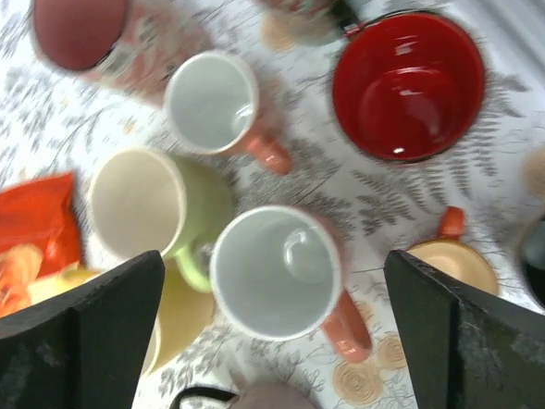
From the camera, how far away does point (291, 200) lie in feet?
1.12

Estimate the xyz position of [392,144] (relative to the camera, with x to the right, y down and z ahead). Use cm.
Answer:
(9.3, -4.6, 31.0)

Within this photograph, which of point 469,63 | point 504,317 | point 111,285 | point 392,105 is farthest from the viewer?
point 392,105

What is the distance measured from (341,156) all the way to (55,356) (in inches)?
10.91

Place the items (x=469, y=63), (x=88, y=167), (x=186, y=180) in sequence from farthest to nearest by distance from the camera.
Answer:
(x=88, y=167) → (x=186, y=180) → (x=469, y=63)

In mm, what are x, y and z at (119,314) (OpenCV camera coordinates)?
(-42, 30, 109)

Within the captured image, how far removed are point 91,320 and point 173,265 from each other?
23.2 centimetres

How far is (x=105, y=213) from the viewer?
0.29 m

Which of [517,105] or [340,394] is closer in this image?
[517,105]

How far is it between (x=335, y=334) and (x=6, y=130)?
0.44m

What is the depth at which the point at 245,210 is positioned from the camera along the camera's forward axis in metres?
0.36

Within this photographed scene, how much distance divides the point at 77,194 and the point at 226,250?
0.816 ft

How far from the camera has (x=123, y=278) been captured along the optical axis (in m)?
0.11

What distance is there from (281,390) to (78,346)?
0.28 meters

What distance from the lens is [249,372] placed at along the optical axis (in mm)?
354

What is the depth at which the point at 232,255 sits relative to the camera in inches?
10.10

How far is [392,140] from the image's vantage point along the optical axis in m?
0.31

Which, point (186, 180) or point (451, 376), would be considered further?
point (186, 180)

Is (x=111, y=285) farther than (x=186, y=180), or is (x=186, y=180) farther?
(x=186, y=180)

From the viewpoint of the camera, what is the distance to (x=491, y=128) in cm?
29.0

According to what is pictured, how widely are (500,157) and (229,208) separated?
212 millimetres

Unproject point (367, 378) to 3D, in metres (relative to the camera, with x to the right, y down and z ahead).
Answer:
(0.077, 0.140, 0.320)

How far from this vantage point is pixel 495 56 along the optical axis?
290 millimetres
